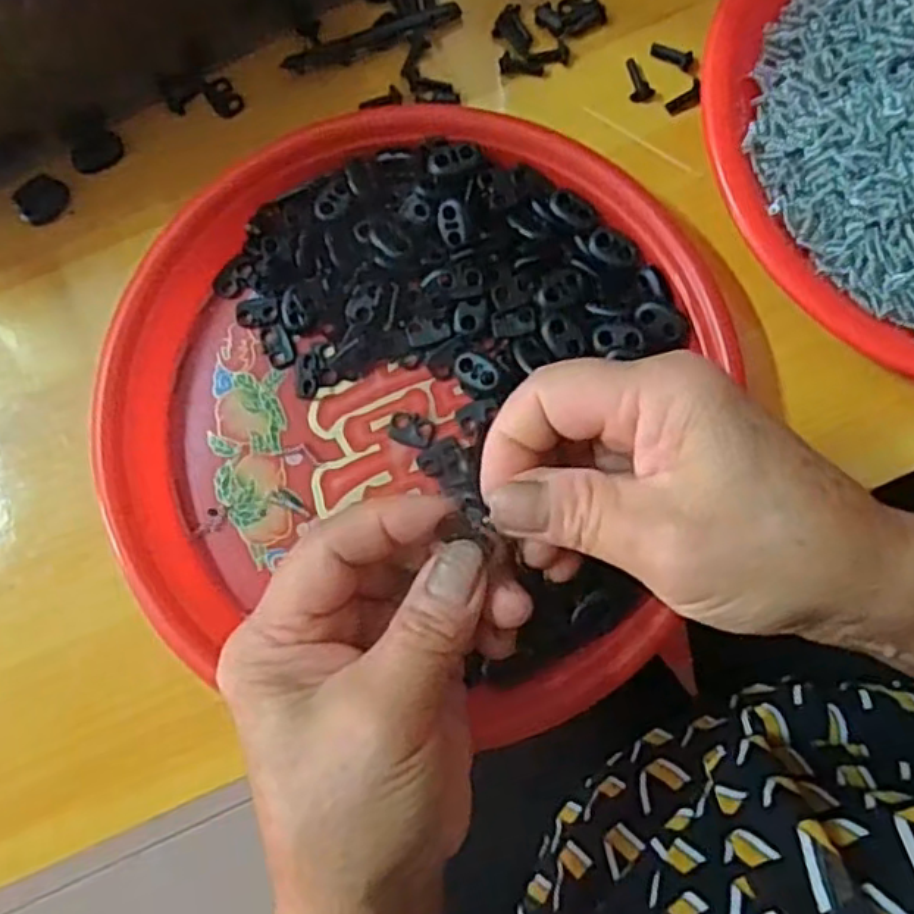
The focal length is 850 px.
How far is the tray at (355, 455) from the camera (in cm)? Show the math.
Endpoints: (98, 375), (743, 375)
Real span ≈ 25.0 cm
Span in pixels = 743 − 98 = 645 px
Depth = focal length × real span / span in pixels = 850 × 25.0 / 645 = 32.9 cm
